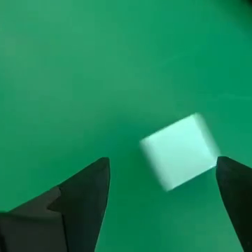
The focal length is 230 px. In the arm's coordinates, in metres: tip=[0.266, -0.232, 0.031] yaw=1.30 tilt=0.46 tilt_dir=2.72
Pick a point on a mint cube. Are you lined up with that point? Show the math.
Mint cube: pixel (180, 151)
Going straight down, the gripper lands at: (160, 164)
Offset right in the image ≈ 0.011 m
Offset up in the image ≈ 0.006 m
Image right, in the arm's axes = (cos(yaw), sin(yaw)) = (cos(1.30), sin(1.30)) = (0.267, 0.964)
Image up, in the arm's axes = (-sin(yaw), cos(yaw)) = (-0.964, 0.267)
Move = offset right × image right + offset up × image up = 0.011 × (0.267, 0.964) + 0.006 × (-0.964, 0.267) = (-0.003, 0.012) m
Goal = tip + move = (0.266, -0.232) + (-0.003, 0.012) = (0.263, -0.220) m
Distance to move = √((-0.003)² + 0.012²) = 0.012 m
Lined up (within 0.02 m)? 0.012 < 0.02, so yes
